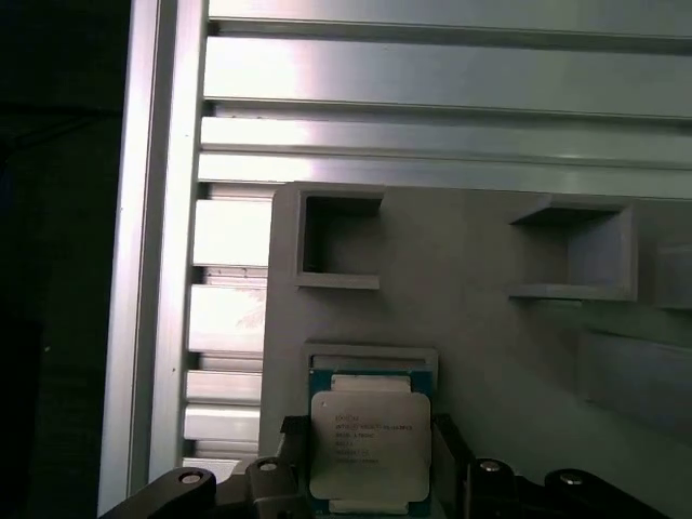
From the viewpoint, the spot at pixel (554, 444) is farther than the cpu at pixel (370, 444) by approximately 4.0 centimetres.
From the viewpoint, the spot at pixel (110, 245) is farther than the grey fixture block at pixel (487, 325) by approximately 86.2 centimetres.
From the viewpoint, the spot at pixel (265, 65) is farther than the spot at pixel (406, 385) by approximately 5.0 centimetres.
From the lens, the spot at pixel (528, 101) is about 20.4 centimetres away.
The z-distance from the camera to the spot at pixel (584, 462) is 18.9 centimetres.
The camera is separated from the spot at pixel (150, 354) by 20.0 centimetres.
The real-world distance between the spot at pixel (554, 444) and the cpu at pixel (370, 444) is approximately 9.5 centimetres.
